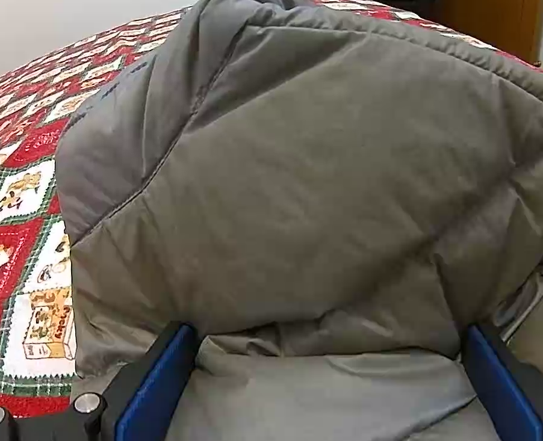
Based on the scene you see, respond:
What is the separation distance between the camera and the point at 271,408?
85 mm

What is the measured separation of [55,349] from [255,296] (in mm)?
136

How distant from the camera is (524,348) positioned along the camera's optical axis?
0.091 m

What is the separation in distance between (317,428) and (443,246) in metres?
0.056

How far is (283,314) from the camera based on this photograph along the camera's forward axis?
0.097 metres

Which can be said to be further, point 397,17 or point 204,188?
point 397,17

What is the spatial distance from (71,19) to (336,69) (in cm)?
220.2

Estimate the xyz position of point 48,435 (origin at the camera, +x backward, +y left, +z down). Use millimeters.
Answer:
(-58, 49, 44)

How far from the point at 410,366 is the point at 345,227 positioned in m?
0.042

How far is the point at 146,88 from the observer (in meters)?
0.111

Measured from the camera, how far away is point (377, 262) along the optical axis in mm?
89

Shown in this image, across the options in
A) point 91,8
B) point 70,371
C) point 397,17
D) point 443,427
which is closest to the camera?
point 443,427

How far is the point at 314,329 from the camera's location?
97mm

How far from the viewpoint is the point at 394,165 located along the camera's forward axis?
0.086 meters

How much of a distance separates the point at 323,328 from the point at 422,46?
0.081 metres

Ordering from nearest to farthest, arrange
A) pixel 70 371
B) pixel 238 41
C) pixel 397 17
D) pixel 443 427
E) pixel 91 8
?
1. pixel 443 427
2. pixel 238 41
3. pixel 70 371
4. pixel 397 17
5. pixel 91 8

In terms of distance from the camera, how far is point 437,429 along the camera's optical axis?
0.075 meters

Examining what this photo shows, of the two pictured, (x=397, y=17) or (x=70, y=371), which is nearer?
(x=70, y=371)

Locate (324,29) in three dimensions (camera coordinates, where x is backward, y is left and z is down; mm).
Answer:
(-91, -13, -53)

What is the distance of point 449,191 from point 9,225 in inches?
12.41

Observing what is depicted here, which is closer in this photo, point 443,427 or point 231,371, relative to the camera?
point 443,427

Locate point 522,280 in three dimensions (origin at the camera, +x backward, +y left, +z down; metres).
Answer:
(-0.092, -0.075, 0.018)

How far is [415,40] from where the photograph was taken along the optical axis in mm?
89
